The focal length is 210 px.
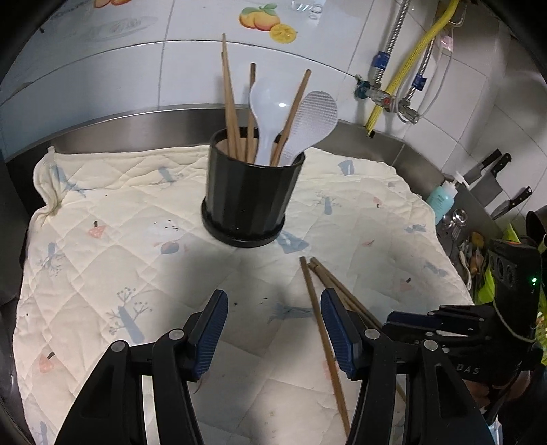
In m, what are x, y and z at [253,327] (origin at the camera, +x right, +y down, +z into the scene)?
(-0.021, 0.086, 0.191)

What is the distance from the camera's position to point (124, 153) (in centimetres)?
23.4

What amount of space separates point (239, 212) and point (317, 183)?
0.219 metres

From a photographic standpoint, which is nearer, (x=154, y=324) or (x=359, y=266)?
(x=154, y=324)

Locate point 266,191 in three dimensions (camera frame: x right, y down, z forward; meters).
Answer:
(-0.007, -0.045, 0.199)

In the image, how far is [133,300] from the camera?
171 mm

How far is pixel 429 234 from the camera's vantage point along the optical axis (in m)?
0.385

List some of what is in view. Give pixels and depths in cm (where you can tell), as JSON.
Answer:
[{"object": "blue bottle", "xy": [441, 199], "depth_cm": 40.5}, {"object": "white rice paddle", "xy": [315, 116], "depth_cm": 21.0}, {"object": "steel backsplash", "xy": [137, 120], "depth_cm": 21.4}, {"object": "quilted cloth", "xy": [120, 240], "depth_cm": 20.8}, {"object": "yellow hose", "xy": [403, 73]}, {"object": "black holder", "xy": [250, 195], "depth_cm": 19.9}]

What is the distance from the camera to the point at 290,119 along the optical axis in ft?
0.748

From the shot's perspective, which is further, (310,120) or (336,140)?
(336,140)

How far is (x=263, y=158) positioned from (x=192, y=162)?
14.3 centimetres

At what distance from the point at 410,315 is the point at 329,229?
0.582 feet

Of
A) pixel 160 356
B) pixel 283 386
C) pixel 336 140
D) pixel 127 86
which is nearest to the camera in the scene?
pixel 160 356

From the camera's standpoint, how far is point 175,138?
0.266 m

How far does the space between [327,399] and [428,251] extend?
0.350m

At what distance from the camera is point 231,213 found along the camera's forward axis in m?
0.220

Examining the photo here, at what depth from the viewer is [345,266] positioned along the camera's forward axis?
271mm

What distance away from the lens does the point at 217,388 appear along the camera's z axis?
5.65 inches
